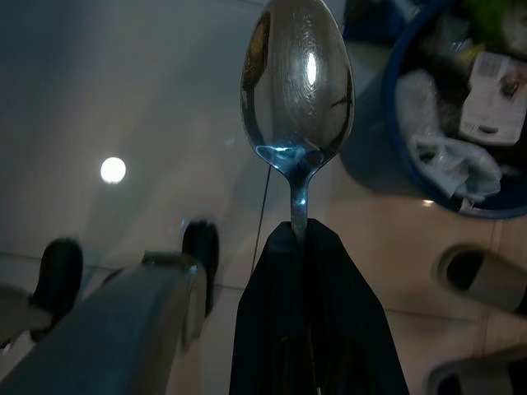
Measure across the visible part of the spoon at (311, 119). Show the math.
True size ≈ 4.0 cm
Endpoints: (242, 119), (352, 119)
Size in pixels = 352 − 242 = 110 px
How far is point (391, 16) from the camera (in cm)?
65.4
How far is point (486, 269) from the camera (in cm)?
72.2
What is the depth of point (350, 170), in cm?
67.2
